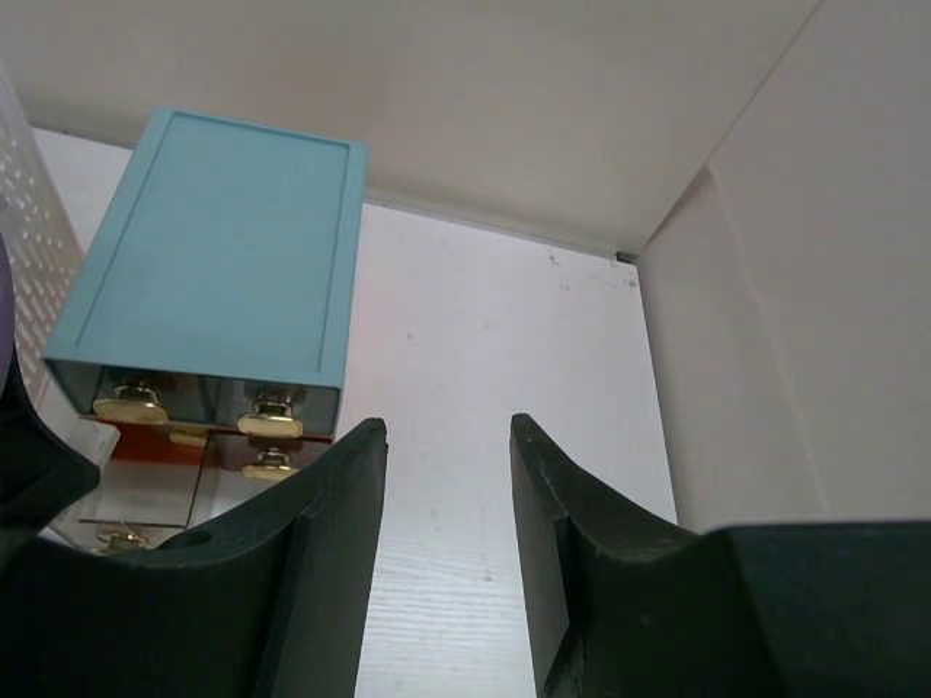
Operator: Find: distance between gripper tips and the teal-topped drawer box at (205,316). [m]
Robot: 0.252 m.
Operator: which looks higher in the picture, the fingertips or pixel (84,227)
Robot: Pixel (84,227).
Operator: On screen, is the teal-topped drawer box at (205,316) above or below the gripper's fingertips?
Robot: Above.
